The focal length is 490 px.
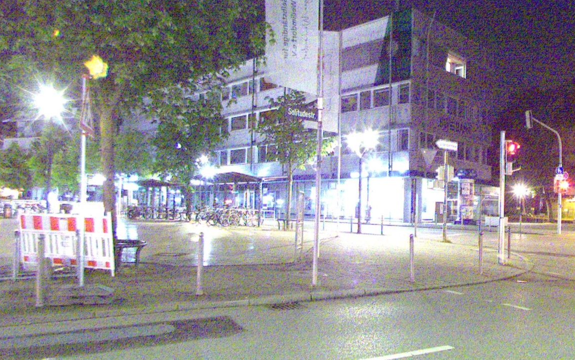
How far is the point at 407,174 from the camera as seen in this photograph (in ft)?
128

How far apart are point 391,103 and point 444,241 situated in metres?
22.6

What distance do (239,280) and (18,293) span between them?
314cm

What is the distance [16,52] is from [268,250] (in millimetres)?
6973

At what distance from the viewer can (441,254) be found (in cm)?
1308

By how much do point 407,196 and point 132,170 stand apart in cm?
2128

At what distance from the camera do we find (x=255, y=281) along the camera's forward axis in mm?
8571

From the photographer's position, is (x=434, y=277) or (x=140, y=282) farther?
(x=434, y=277)

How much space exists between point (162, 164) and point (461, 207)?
70.3ft

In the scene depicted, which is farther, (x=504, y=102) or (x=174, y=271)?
(x=504, y=102)

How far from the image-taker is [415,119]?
37829 mm

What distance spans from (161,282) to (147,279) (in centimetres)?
34

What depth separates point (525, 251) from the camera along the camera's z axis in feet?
49.0

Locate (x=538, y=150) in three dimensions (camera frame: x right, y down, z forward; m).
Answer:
(24.81, -2.92, 45.98)

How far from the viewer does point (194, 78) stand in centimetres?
1071

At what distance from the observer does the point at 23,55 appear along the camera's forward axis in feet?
33.7

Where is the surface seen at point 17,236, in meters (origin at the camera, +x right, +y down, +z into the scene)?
(-4.95, 1.03, 9.99)

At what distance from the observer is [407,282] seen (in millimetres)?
8874

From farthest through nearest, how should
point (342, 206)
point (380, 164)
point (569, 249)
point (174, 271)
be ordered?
point (342, 206), point (380, 164), point (569, 249), point (174, 271)

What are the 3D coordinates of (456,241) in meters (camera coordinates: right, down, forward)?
(6.28, 2.20, 17.53)

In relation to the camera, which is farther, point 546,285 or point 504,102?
point 504,102

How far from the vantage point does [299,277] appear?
907 centimetres

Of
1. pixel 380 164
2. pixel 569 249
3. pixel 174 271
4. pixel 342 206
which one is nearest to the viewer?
pixel 174 271
